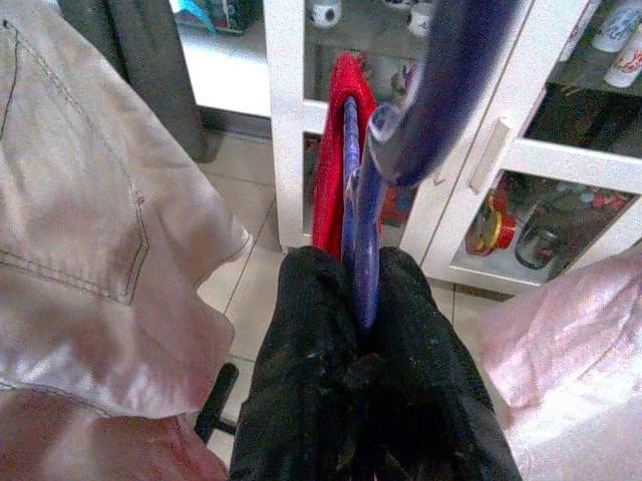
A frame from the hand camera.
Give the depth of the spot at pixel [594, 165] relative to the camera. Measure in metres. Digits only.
0.698
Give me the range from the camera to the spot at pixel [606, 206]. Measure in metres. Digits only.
0.792
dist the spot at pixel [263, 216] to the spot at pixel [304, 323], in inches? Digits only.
44.7
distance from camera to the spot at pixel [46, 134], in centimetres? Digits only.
25.5
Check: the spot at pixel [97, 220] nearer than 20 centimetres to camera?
No
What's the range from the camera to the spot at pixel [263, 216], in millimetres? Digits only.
1185
